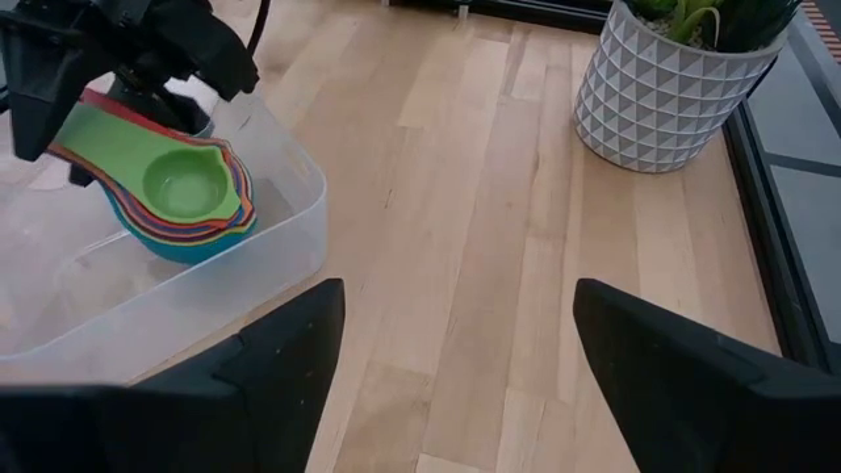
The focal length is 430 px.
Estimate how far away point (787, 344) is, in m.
0.307
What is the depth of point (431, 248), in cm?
34.7
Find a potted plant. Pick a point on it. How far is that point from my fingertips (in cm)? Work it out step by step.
Where the fingertips would meet: pixel (460, 306), depth ≈ 10.9 cm
Potted plant: pixel (687, 51), depth ≈ 31.3 cm
Ahead = object depth - fingertip depth = 31.3 - 10.9 = 20.4 cm
Right of the fingertips ≈ 19.0 cm
Down from the fingertips ≈ -15.4 cm
Straight-line distance = √(ahead² + right² + down²) = √(20.4² + 19.0² + (-15.4)²) = 31.8 cm
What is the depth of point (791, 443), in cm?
5.0
